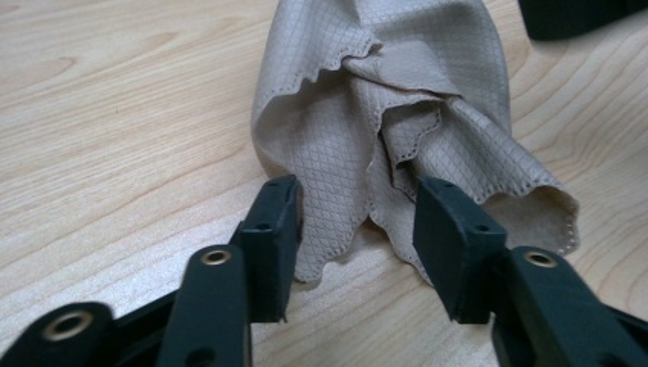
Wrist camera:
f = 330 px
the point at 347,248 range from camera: 4.6 inches.
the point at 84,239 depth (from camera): 4.4 inches.
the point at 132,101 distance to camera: 6.0 inches.
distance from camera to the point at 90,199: 4.8 inches.
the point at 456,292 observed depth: 2.8 inches.
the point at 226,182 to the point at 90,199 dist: 1.9 inches.
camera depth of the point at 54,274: 4.1 inches.
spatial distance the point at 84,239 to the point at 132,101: 2.7 inches.
